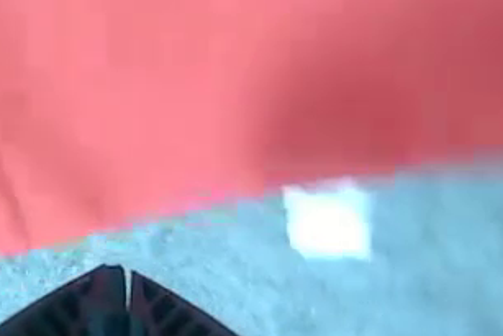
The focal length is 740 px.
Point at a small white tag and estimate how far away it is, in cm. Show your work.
Pixel: (326, 222)
Opposite edges: (285, 220), (371, 220)
Apparent size = 371 - 285 = 86 px
True size ≈ 2.2 cm
Distance = focal length × true size / apparent size = 740 × 2.2 / 86 = 18.9 cm
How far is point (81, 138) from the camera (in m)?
0.180
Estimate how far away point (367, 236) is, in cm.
19.1
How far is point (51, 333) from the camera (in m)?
0.114
